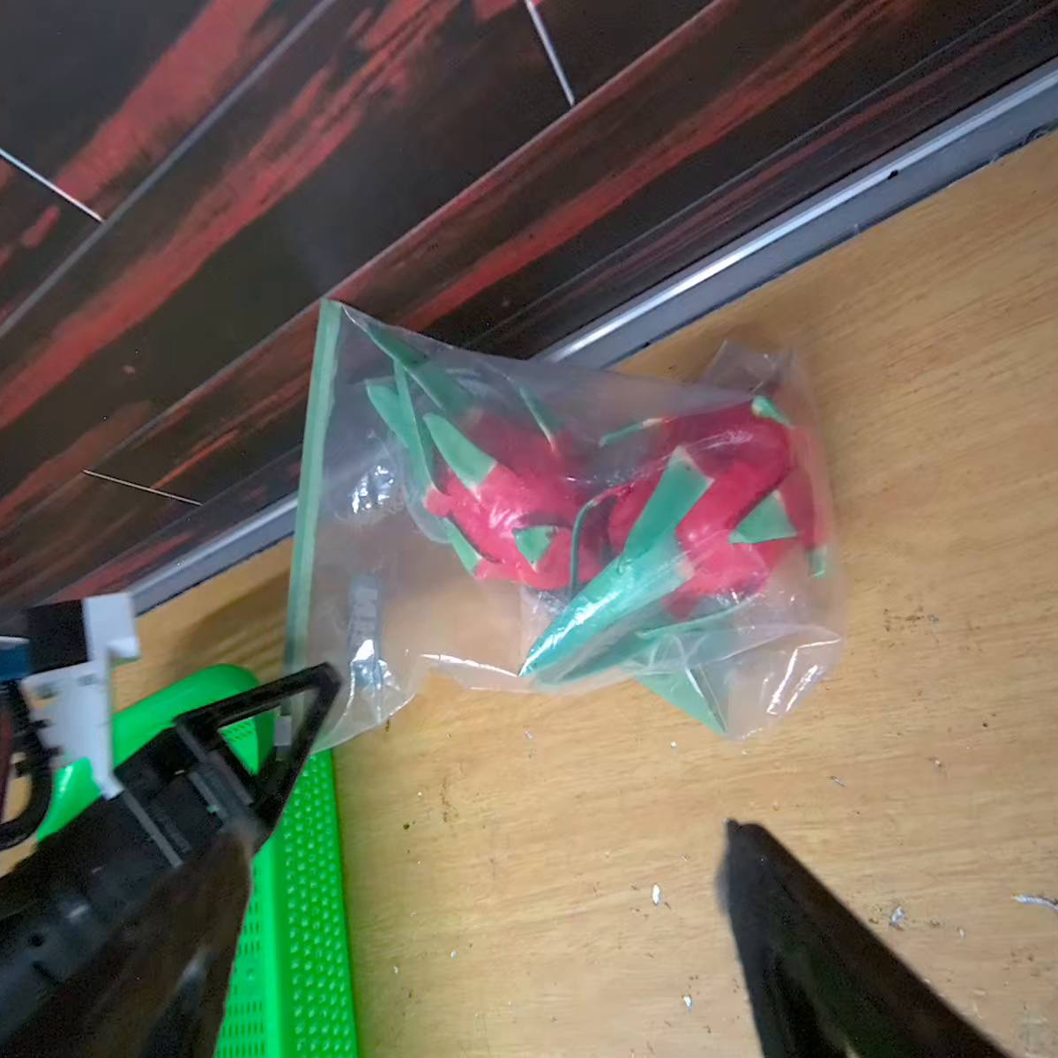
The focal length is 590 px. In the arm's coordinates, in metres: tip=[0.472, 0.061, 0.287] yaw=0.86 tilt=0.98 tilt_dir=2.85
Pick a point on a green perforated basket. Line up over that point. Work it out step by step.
Green perforated basket: at (292, 979)
Where the gripper would land: (743, 813)
Error right in the image ≈ -0.242 m
Error up in the image ≈ -0.085 m
Image right, in the arm's axes = (cos(yaw), sin(yaw)) = (cos(0.86), sin(0.86)) = (0.652, 0.758)
Image up, in the arm's axes = (-sin(yaw), cos(yaw)) = (-0.758, 0.652)
Move = error right · image right + error up · image up = -0.242 · (0.652, 0.758) + (-0.085) · (-0.758, 0.652) = (-0.093, -0.239) m
Goal = tip + move = (0.472, 0.061) + (-0.093, -0.239) = (0.379, -0.178) m
Length of the move = √((-0.093)² + (-0.239)²) = 0.256 m
Lined up before the move (within 0.02 m)? 0.256 ≥ 0.02, so no
